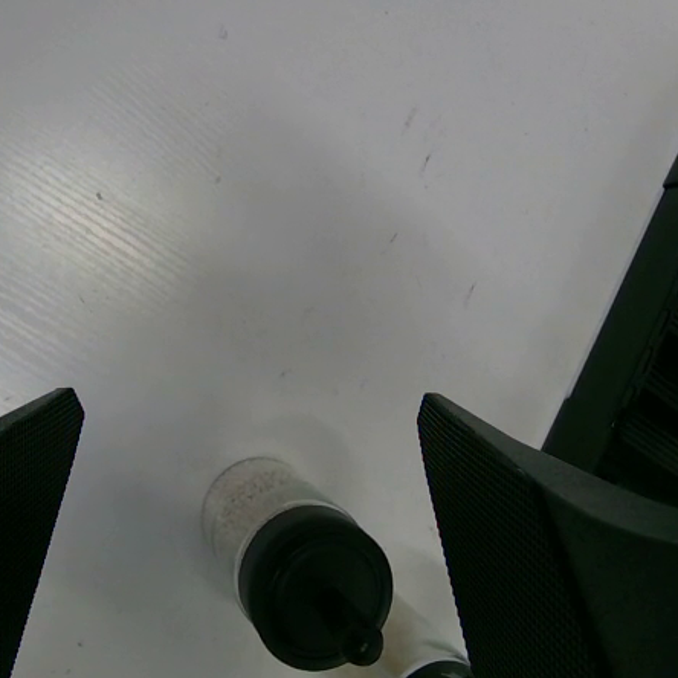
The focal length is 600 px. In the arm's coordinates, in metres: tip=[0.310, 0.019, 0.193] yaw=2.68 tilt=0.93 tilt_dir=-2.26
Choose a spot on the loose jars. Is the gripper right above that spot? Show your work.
Loose jars: pixel (301, 573)
Where the gripper would land: (162, 367)
Gap right in the picture ≈ 0.044 m
Gap up in the picture ≈ -0.077 m
Picture right, in the arm's axes = (cos(yaw), sin(yaw)) = (cos(2.68), sin(2.68)) = (-0.895, 0.445)
Picture up, in the arm's axes = (-sin(yaw), cos(yaw)) = (-0.445, -0.895)
Move = gap right · picture right + gap up · picture up = 0.044 · (-0.895, 0.445) + (-0.077) · (-0.445, -0.895) = (-0.005, 0.088) m
New position = tip + move = (0.310, 0.019) + (-0.005, 0.088) = (0.305, 0.107) m
Distance to move = √((-0.005)² + 0.088²) = 0.088 m
Lined up (within 0.02 m)? 0.088 ≥ 0.02, so no
